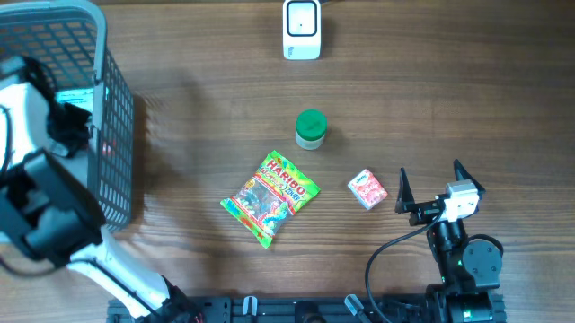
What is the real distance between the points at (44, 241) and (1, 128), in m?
0.165
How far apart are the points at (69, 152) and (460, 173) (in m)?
0.724
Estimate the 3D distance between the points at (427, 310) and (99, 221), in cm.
53.8
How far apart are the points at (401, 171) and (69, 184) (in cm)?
52.6
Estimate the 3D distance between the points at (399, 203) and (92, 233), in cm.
49.9
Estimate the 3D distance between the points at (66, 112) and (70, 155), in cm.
9.0
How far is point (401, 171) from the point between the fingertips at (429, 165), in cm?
5.2
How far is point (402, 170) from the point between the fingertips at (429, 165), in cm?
5.3
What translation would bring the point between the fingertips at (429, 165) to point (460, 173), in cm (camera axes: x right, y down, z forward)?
5.5, 1.4, -0.3
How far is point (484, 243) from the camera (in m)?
0.594
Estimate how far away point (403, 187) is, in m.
0.705
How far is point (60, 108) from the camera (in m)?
0.715
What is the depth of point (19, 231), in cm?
48.6
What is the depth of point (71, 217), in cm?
50.4
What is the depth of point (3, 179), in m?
0.483
